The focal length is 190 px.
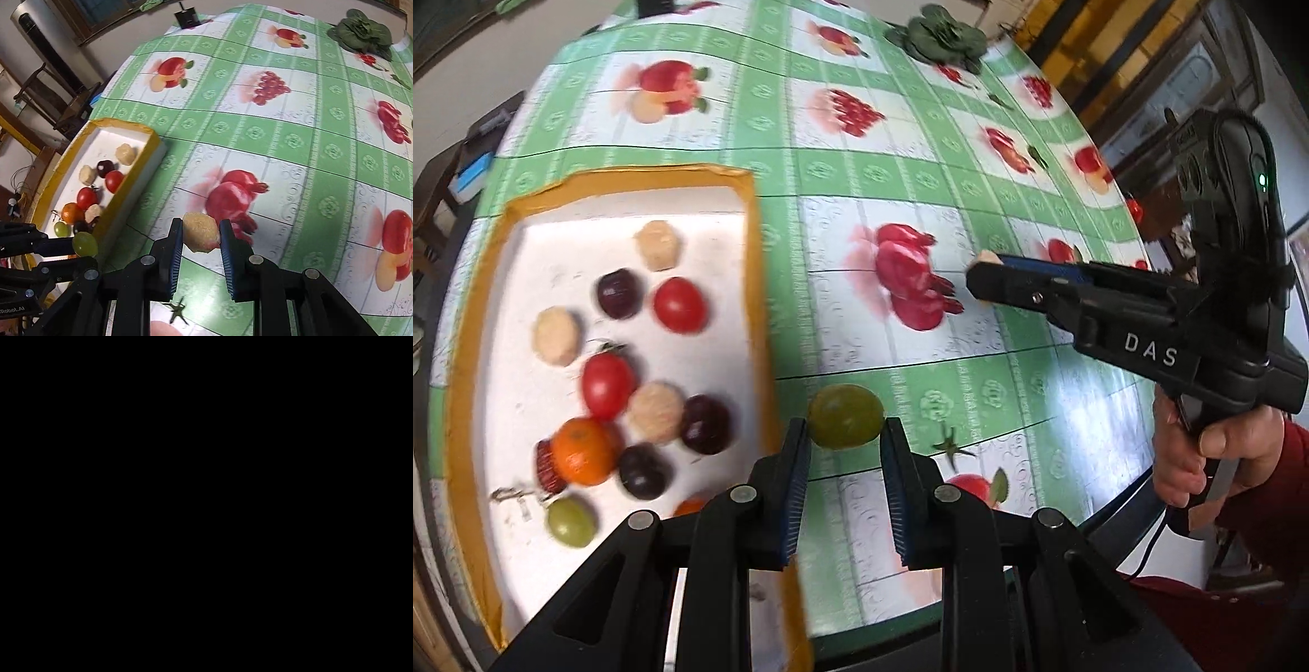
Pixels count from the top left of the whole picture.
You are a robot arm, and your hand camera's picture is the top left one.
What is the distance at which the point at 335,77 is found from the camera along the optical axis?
0.242 m

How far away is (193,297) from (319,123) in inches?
9.77

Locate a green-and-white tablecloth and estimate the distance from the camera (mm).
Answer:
[296, 142], 205 mm

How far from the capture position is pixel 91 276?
0.193 ft

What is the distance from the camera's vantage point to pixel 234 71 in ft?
1.018

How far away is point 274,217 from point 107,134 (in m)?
0.307

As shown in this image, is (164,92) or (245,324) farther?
(164,92)

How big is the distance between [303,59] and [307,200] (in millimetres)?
283

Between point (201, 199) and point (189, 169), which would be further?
point (189, 169)

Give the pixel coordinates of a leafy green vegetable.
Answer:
(361, 33)

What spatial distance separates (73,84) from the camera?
133.7cm

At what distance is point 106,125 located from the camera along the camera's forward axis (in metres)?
0.292

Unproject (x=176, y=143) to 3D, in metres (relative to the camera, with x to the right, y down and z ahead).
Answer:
(-0.042, -0.033, 0.260)

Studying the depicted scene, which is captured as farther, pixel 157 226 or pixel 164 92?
pixel 164 92

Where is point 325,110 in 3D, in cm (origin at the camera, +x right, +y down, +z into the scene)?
(16.4, -7.9, 21.4)

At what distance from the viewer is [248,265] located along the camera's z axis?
0.247 ft

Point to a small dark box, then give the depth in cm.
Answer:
(188, 18), 38.2 cm

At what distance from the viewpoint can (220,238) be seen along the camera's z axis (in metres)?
0.112

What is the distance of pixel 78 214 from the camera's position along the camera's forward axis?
22.3 centimetres

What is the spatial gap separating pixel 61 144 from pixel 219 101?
211.4cm
